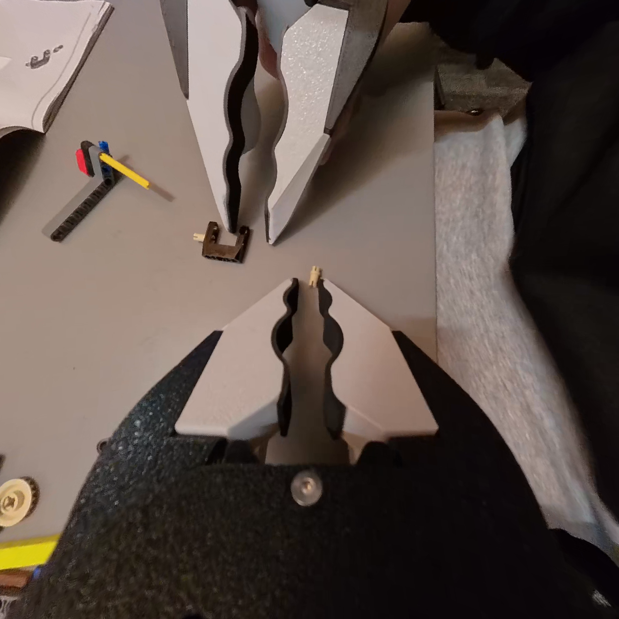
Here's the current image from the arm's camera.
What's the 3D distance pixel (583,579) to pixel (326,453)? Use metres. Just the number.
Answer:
0.222
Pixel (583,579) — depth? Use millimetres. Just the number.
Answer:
182
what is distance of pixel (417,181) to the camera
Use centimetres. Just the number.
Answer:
16.9
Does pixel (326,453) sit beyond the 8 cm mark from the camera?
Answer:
Yes
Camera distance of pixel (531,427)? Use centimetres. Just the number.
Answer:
18.6
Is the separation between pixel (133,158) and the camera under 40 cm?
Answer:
Yes
